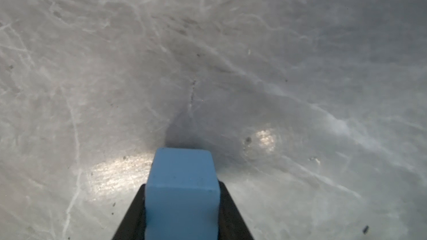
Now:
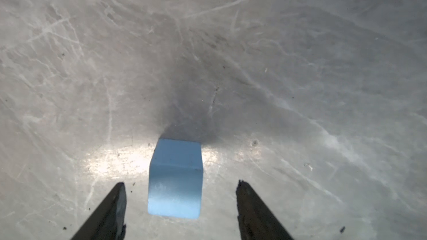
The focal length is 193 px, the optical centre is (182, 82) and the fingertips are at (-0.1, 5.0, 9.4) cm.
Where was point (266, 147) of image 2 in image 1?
[261, 144]
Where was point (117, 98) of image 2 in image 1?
[80, 109]
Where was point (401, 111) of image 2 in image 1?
[422, 80]
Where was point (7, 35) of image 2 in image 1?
out of view
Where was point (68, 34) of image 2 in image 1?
[13, 43]
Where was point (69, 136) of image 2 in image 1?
[33, 159]
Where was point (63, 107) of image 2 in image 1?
[21, 127]
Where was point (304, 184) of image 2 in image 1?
[312, 181]
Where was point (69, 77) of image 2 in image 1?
[22, 91]
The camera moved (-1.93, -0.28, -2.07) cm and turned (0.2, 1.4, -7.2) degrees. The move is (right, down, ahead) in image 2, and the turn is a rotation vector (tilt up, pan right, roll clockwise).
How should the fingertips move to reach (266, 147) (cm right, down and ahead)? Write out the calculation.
In image 1: (261, 144)
Lens distortion: small
Without the rotation = (261, 144) rotated by (-0.2, -1.4, 7.2) degrees = (247, 153)
Shift in x = 247 - 266 = -19 px
Pixels from centre = 247 - 182 = 65 px
Depth = (focal length * move right - pixels from centre * move ahead) / shift = (193 * (-1.93) - 65 * (-2.07)) / (-19) = (-372.49 - (-134.55)) / (-19) = -237.94 / (-19) = 12.5 cm
Right of the camera ≈ 5.5 cm
Down from the camera ≈ 4.0 cm
Offset = (right, down, depth) - fingertips = (5.5, 4.0, 12.5) - (-0.1, 5.0, 9.4) = (5.6, -1.0, 3.1) cm
Between the fingers? no
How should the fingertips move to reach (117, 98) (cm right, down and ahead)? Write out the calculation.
In image 1: (80, 109)
Lens distortion: small
Without the rotation = (80, 109) rotated by (-0.2, -1.4, 7.2) degrees = (71, 97)
Shift in x = 71 - 117 = -46 px
Pixels from centre = 71 - 182 = -111 px
Depth = (focal length * move right - pixels from centre * move ahead) / shift = (193 * (-1.93) - (-111) * (-2.07)) / (-46) = (-372.49 - 229.77) / (-46) = -602.26 / (-46) = 13.1 cm
Right of the camera = (x - centre x) * depth / focal length = (117 - 182) * 13.1 / 193 = -4.4 cm
Down from the camera = (y - centre y) * depth / focal length = (98 - 82) * 13.1 / 193 = 1.1 cm
Offset = (right, down, depth) - fingertips = (-4.4, 1.1, 13.1) - (-0.1, 5.0, 9.4) = (-4.3, -3.9, 3.7) cm
Between the fingers? no
